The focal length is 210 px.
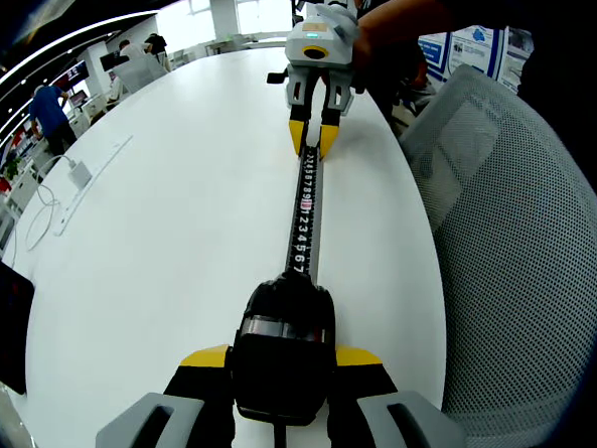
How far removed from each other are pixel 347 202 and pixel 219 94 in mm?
493

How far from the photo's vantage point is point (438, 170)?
0.842 feet

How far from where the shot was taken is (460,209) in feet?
0.684

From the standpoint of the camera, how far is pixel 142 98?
2.094 ft

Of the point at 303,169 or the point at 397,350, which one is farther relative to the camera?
the point at 303,169

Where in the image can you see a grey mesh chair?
[513, 250]

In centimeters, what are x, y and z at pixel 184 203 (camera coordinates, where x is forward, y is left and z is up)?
(23.4, 13.7, 2.7)

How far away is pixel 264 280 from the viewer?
17.9 cm

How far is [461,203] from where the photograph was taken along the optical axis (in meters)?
0.208

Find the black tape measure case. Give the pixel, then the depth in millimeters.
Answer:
[283, 335], 76 millimeters

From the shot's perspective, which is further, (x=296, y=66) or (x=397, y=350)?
(x=296, y=66)

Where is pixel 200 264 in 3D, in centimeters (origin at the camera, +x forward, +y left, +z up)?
(18.7, 9.3, -3.7)

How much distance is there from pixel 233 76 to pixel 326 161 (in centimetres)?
62.2

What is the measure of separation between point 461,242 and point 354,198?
0.456ft

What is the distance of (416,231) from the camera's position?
8.40 inches

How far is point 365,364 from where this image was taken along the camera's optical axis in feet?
0.257

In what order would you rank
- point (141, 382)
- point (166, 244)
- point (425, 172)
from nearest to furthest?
point (141, 382), point (166, 244), point (425, 172)

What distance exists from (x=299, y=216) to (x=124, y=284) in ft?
0.676

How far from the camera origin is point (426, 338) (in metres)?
0.145
